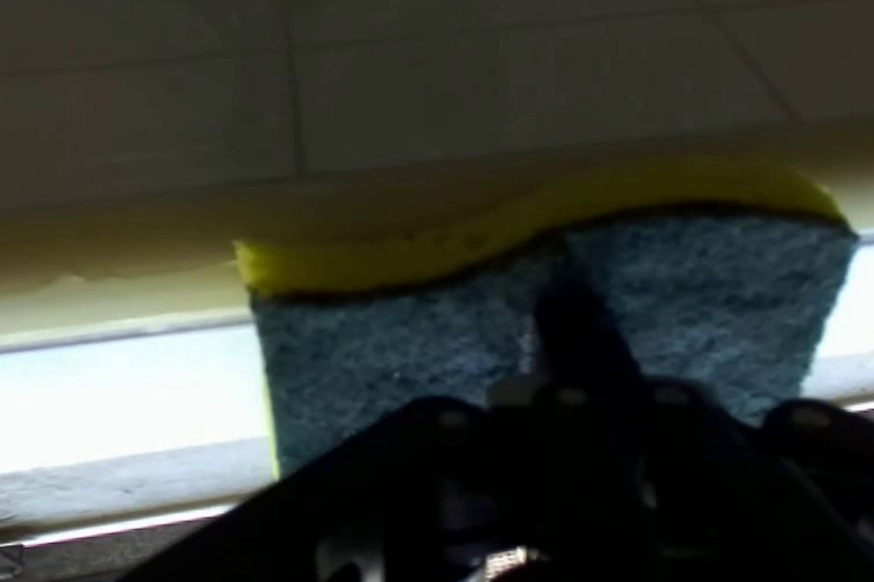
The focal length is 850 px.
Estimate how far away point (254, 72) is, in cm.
20.0
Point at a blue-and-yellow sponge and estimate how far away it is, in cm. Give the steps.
Position in the image: (702, 300)
Endpoints: (259, 342), (848, 272)
Size in the image = √((848 − 259)² + (342 − 272)²) = 593 px
Actual size ≈ 11.2 cm
Distance = focal length × actual size ÷ size in the image = 850 × 11.2 ÷ 593 = 16.1 cm
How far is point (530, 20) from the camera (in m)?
0.215
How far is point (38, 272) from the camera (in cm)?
16.2
